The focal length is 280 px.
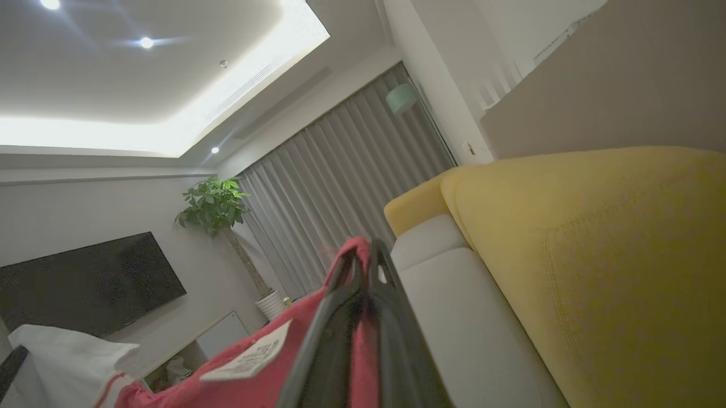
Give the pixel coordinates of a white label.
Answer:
[249,357]

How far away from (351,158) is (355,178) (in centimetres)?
26.2

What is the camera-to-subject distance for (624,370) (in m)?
0.342

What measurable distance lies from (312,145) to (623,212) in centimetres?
379.4

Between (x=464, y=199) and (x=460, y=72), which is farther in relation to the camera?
(x=460, y=72)

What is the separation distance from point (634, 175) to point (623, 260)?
109 millimetres

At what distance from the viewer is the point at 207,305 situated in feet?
9.812

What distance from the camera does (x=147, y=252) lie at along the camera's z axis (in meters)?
2.610

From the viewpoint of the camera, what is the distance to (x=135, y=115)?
2647mm

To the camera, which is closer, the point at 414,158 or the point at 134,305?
the point at 134,305

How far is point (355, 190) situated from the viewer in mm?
3819

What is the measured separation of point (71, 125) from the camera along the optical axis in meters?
2.344

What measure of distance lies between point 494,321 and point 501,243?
32.2 cm

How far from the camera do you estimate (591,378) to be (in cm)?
37.0

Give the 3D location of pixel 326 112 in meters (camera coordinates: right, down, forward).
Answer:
(-0.486, -1.494, 3.648)

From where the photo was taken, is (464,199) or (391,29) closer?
(464,199)

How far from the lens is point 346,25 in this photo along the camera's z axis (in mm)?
2724

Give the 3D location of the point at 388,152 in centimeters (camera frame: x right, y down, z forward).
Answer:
(32.9, -96.1, 363.4)
